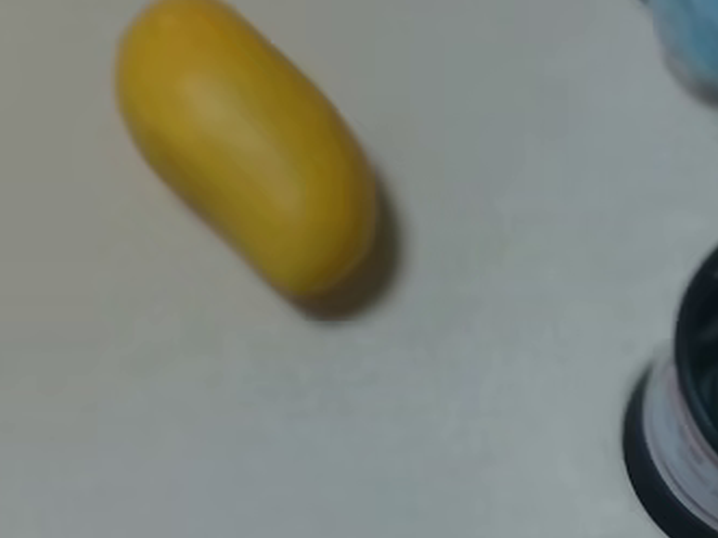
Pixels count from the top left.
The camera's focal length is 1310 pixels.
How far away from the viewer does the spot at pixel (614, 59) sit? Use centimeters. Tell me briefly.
Somewhere near 49.5 centimeters.
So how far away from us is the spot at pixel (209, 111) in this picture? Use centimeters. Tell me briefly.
The spot at pixel (209, 111) sits about 42.5 centimeters away.
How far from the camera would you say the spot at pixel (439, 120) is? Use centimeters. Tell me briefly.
Around 48.5 centimeters.
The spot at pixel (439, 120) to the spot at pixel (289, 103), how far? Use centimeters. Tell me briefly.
Roughly 7.7 centimeters.
